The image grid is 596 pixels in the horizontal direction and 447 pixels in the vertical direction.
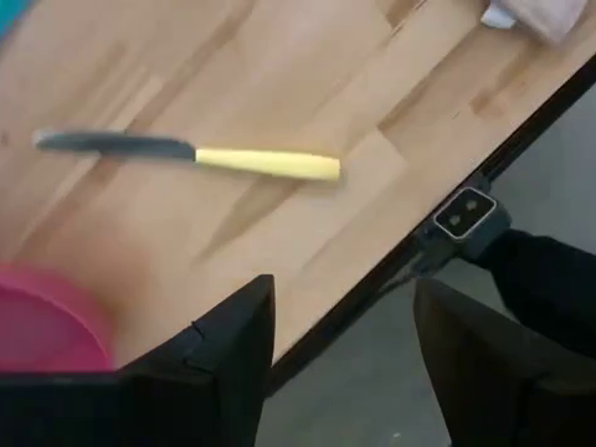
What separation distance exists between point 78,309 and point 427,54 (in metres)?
0.309

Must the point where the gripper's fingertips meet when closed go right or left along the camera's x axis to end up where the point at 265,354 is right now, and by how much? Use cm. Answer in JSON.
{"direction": "left", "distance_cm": 2.2}

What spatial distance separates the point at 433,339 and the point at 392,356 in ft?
4.415

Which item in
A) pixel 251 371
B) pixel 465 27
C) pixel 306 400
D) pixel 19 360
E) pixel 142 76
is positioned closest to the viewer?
pixel 251 371

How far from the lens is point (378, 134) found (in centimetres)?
32.4

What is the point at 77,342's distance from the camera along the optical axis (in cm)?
33.6

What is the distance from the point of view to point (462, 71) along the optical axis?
31.8 cm

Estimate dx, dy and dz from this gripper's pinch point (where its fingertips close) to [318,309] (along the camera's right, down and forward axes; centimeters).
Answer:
(0.5, 6.0, 26.5)

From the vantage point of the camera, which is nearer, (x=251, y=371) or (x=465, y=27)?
(x=251, y=371)

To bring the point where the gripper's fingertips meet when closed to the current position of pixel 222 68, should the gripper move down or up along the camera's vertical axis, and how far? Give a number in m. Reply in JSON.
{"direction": "up", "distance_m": 0.129}

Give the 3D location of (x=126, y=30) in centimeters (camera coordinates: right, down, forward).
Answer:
(-11.3, -12.7, 26.8)

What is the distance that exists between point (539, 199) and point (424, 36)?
4.175ft

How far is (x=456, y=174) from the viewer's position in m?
0.349

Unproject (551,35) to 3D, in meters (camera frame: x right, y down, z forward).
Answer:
(0.206, -0.152, 0.316)

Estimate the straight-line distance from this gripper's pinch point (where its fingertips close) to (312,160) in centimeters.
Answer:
21.2

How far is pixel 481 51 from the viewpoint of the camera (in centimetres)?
31.5

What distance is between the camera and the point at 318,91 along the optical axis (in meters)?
0.304

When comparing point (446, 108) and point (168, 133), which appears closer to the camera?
point (168, 133)

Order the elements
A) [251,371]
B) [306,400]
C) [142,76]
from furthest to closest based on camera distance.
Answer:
1. [306,400]
2. [142,76]
3. [251,371]

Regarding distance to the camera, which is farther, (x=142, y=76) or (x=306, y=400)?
(x=306, y=400)

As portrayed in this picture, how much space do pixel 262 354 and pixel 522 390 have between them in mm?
52

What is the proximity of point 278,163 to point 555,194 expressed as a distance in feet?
4.524

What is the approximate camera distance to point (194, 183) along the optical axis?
31.2 centimetres

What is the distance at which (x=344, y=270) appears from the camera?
0.364 m

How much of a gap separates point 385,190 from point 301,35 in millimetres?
140

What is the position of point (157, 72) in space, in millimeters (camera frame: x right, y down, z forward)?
(-96, -103, 280)

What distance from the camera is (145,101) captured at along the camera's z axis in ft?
0.937
